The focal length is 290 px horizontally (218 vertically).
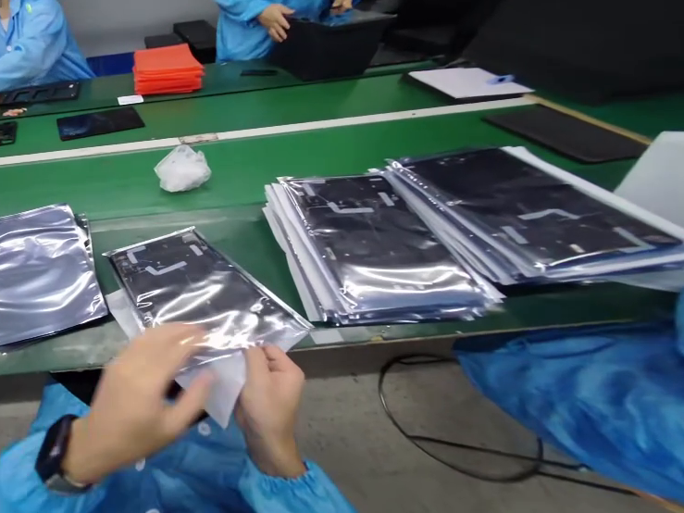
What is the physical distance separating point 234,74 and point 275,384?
1231 millimetres

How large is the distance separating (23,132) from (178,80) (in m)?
0.538

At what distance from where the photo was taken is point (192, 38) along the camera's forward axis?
1981 mm

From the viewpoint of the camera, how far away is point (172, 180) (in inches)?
20.97

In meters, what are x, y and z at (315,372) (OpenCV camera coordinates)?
(-0.073, 0.501, 1.186)

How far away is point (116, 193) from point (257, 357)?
509mm

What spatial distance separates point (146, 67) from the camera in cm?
75.1

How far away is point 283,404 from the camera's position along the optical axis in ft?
1.122

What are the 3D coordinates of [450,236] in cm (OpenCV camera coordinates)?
(13.3, -4.2, 61.2)

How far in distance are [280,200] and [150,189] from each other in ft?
0.967

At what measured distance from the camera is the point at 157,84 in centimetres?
75.9

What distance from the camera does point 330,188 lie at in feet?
1.915

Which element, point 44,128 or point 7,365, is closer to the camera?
point 7,365

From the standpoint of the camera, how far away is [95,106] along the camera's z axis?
27.18 inches

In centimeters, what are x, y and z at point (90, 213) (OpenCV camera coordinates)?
(-43.9, -10.8, 47.1)

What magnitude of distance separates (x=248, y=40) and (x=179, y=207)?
102.6 centimetres

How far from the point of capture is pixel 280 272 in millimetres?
556

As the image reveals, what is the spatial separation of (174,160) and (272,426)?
52.5cm

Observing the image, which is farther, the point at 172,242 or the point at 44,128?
the point at 44,128

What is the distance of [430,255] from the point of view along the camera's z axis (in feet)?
1.902
